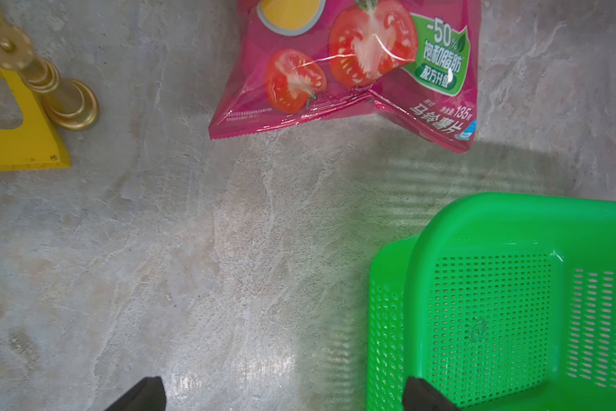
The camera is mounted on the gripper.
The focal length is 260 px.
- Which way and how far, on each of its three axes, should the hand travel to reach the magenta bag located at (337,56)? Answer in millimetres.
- right by 30 mm, up by 108 mm and forward by 115 mm
